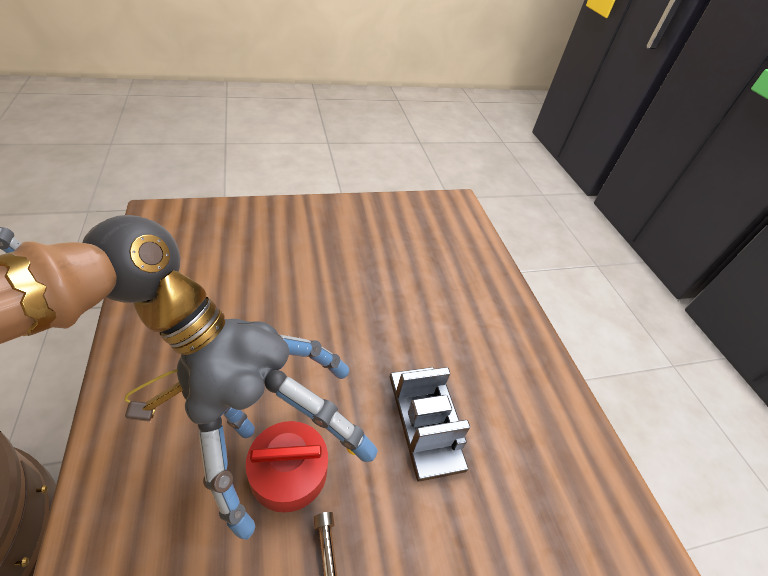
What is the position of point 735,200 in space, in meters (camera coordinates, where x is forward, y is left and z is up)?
(1.854, -1.500, 0.373)

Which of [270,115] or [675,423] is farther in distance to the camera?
[270,115]

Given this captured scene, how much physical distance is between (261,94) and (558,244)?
2287 millimetres

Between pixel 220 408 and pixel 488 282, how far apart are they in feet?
2.129

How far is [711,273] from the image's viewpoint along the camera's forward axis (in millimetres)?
2045

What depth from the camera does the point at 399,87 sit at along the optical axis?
3.486 meters

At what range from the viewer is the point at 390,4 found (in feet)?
10.009

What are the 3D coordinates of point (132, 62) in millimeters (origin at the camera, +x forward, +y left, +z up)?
(2962, 1715, 1538)

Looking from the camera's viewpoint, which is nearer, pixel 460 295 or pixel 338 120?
pixel 460 295

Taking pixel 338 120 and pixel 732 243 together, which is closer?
pixel 732 243

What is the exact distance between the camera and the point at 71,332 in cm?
163.6

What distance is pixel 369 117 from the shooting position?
10.107ft

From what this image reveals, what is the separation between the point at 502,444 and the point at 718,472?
1.413m

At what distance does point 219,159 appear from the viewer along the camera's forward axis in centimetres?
251.0

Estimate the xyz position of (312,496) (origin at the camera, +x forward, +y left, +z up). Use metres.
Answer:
(0.587, 0.097, -0.282)

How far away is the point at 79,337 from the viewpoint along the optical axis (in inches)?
64.01

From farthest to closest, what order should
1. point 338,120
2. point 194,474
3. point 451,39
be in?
point 451,39
point 338,120
point 194,474

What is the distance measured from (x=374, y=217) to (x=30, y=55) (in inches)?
124.47

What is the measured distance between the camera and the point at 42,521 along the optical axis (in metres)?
1.136

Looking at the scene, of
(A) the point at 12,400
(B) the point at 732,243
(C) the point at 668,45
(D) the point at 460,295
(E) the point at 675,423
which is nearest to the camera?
(D) the point at 460,295

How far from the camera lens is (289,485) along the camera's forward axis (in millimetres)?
561

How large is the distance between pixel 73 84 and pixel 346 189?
2.054m

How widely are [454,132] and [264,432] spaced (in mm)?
2877
